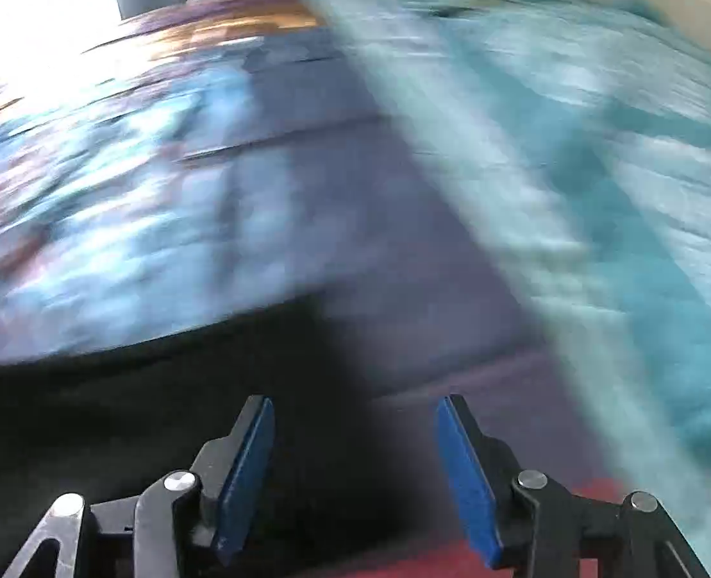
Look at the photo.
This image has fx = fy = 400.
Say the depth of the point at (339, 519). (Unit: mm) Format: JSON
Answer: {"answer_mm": 150}
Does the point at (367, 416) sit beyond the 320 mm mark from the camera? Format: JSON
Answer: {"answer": false}
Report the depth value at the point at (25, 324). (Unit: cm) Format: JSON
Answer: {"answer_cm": 21.9}
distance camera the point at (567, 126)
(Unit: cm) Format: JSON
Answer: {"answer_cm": 23.5}
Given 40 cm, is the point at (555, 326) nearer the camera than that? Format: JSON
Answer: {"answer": true}
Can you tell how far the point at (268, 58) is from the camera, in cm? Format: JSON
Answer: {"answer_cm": 44.7}
